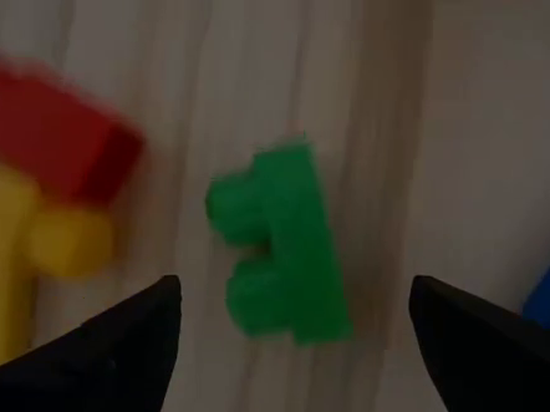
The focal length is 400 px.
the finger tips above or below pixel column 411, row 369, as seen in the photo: Above.
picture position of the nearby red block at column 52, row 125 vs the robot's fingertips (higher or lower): Higher.
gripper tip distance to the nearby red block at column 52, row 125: 9.7 cm.
